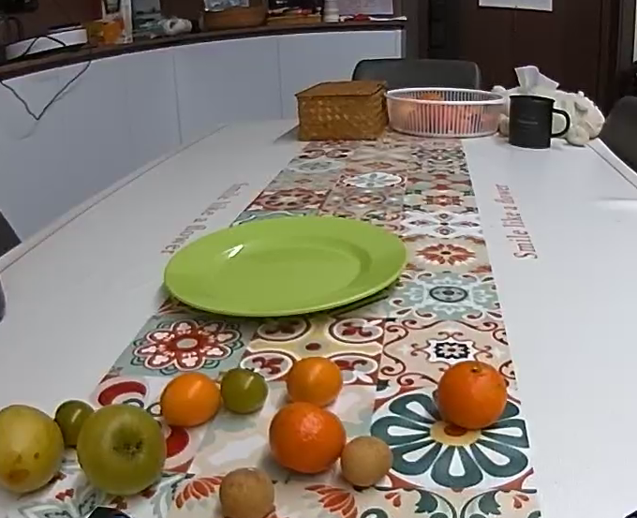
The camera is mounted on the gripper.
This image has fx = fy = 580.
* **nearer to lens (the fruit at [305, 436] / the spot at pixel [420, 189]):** the fruit at [305, 436]
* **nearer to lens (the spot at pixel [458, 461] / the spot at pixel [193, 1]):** the spot at pixel [458, 461]
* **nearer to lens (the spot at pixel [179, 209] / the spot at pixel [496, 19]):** the spot at pixel [179, 209]
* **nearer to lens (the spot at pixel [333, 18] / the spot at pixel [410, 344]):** the spot at pixel [410, 344]
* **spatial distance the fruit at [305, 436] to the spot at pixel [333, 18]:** 220.1 cm
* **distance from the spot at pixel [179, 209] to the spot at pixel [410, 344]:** 45.0 cm
